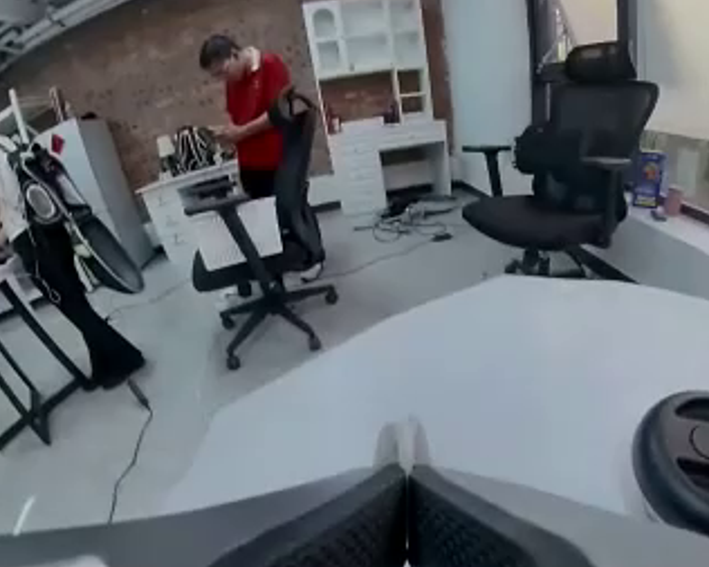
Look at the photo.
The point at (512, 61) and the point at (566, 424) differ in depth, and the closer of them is the point at (566, 424).
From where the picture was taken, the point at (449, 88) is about 2.97 m away.
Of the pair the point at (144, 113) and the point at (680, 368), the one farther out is the point at (144, 113).
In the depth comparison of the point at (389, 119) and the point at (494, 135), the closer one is the point at (494, 135).
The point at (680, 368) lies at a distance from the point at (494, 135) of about 2.69 m.
